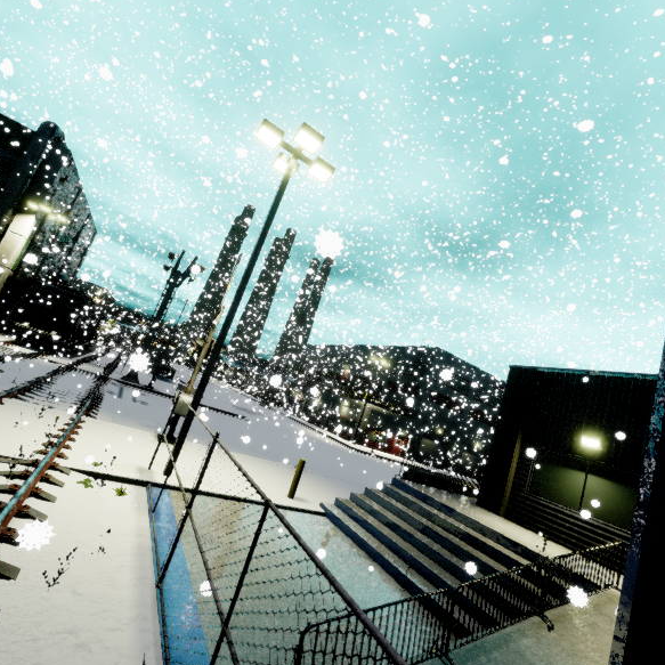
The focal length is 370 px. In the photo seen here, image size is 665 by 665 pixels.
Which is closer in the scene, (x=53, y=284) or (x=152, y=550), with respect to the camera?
(x=152, y=550)

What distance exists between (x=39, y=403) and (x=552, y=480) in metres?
16.9

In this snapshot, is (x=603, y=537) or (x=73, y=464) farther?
(x=603, y=537)

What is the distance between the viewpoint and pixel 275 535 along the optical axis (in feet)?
26.3

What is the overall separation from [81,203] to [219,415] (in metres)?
28.3

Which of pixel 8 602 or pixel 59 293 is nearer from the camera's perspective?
pixel 8 602

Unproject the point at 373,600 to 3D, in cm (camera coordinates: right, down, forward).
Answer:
(76, 492, 654)

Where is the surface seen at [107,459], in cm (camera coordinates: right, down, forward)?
(-553, 314, 904)

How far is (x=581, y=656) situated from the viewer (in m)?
4.83

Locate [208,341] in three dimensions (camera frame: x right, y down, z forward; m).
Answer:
(-4.39, 0.35, 13.01)

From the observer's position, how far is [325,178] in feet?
38.6

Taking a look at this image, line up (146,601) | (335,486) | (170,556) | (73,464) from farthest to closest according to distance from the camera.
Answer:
(335,486) > (73,464) > (170,556) > (146,601)

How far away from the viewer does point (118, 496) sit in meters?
7.47

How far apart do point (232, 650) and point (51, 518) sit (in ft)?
15.3

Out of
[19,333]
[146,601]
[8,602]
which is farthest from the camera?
[19,333]

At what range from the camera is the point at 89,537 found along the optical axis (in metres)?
5.65

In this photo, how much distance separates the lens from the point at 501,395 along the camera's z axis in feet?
177

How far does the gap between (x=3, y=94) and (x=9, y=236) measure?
69.9 ft

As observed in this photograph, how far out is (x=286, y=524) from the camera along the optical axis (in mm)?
2786

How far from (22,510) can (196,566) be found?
267cm

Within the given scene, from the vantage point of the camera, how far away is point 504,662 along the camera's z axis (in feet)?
15.0

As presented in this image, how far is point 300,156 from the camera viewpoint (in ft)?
36.8

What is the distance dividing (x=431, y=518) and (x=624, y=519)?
4807 mm
